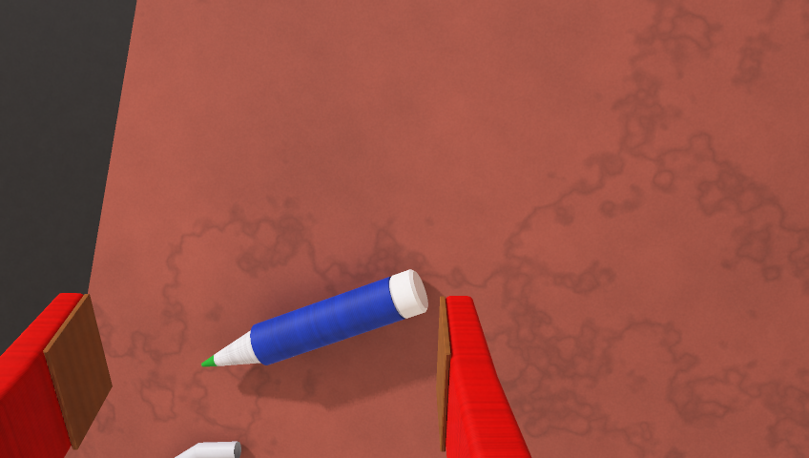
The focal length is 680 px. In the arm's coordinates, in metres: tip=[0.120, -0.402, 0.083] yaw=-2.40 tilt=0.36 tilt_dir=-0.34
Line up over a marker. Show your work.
Marker: pixel (327, 322)
Where the gripper would land: (385, 234)
Offset right in the image ≈ -0.016 m
Offset up in the image ≈ -0.028 m
Image right, in the arm's axes = (cos(yaw), sin(yaw)) = (cos(-2.40), sin(-2.40)) = (-0.737, -0.675)
Image up, in the arm's axes = (-sin(yaw), cos(yaw)) = (0.675, -0.737)
Move = offset right * image right + offset up * image up = -0.016 * (-0.737, -0.675) + (-0.028) * (0.675, -0.737) = (-0.007, 0.031) m
New position = tip + move = (0.120, -0.402) + (-0.007, 0.031) = (0.113, -0.371) m
Distance to move = sqrt((-0.007)^2 + 0.031^2) = 0.032 m
Lined up already (within 0.02 m)? 0.032 >= 0.02, so no
